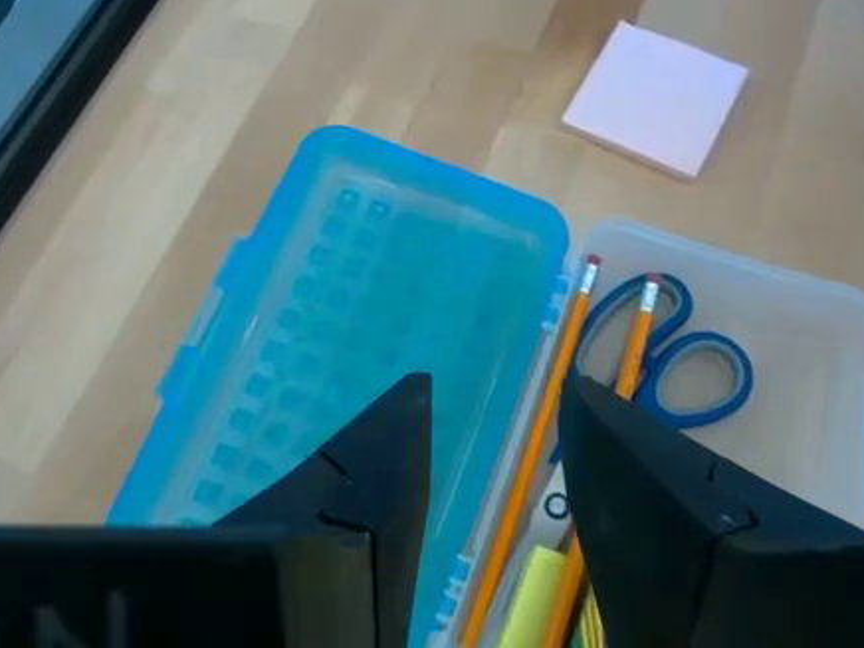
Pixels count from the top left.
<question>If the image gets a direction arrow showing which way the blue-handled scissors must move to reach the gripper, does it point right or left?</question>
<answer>left</answer>
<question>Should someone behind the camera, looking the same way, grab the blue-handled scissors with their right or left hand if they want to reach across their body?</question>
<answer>left</answer>
